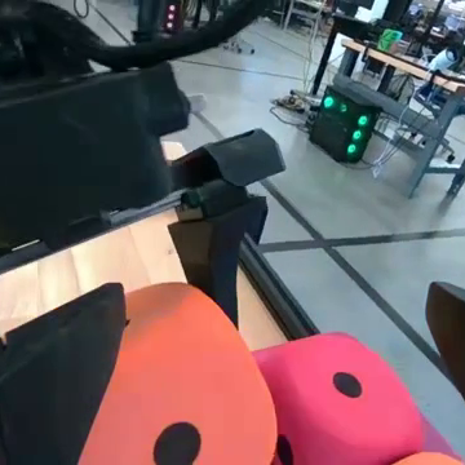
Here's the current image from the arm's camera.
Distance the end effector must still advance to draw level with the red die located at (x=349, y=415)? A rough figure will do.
8 centimetres
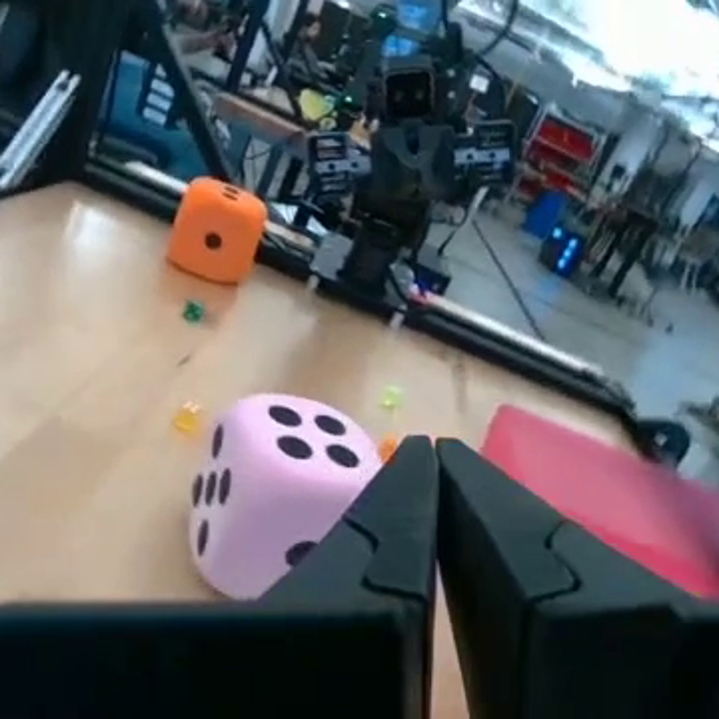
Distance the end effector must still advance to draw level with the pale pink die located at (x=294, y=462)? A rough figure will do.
16 centimetres
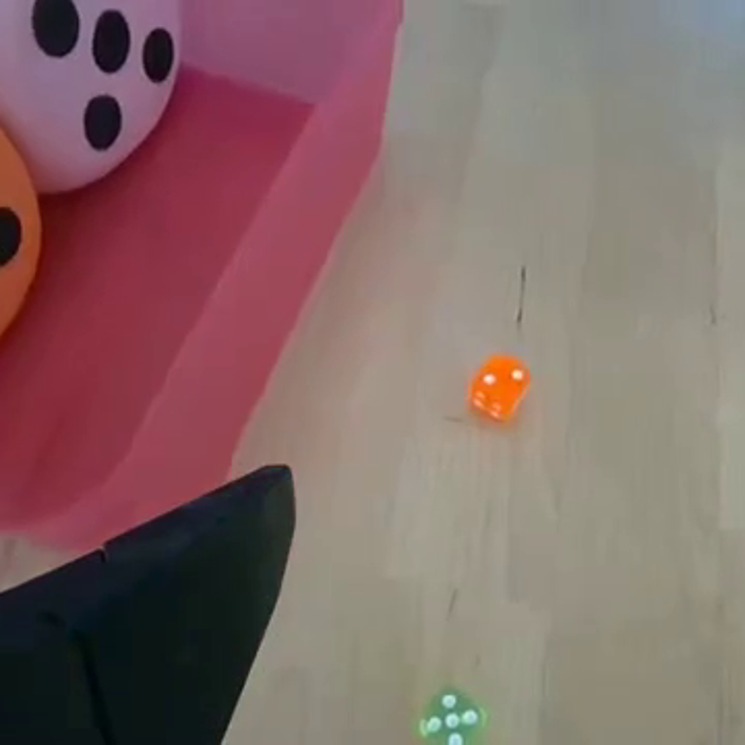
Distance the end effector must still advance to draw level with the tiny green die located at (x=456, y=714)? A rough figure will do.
3 centimetres
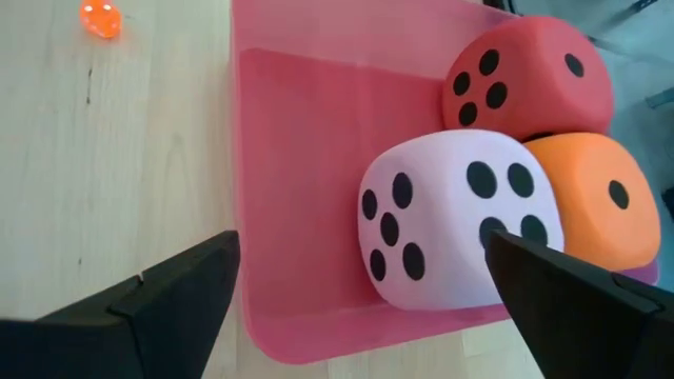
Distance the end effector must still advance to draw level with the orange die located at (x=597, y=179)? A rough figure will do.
8 centimetres
